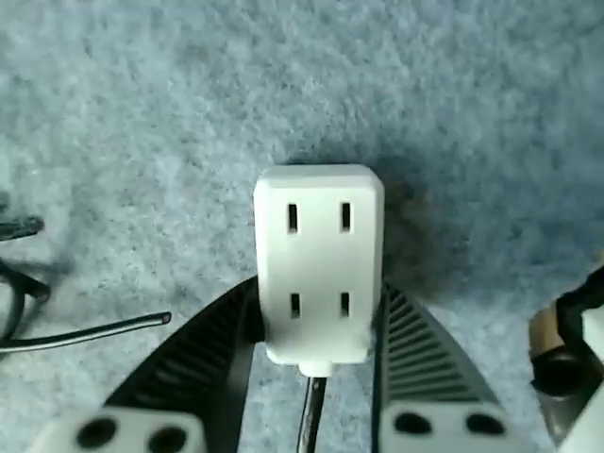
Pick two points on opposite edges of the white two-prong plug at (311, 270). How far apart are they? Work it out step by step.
Actual size ≈ 3.0 cm
Edge pixels: (258, 270), (380, 270)
Apparent size = 380 - 258 = 122 px
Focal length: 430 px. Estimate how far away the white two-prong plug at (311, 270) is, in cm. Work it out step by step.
Distance from the camera = focal length × actual size / apparent size = 430 × 3.0 / 122 = 10.6 cm
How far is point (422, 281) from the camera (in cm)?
11.8
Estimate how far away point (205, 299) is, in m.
0.131
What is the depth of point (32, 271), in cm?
13.5
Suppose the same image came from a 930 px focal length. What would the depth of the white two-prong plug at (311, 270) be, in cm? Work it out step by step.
Distance from the camera = focal length × actual size / apparent size = 930 × 3.0 / 122 = 22.9 cm
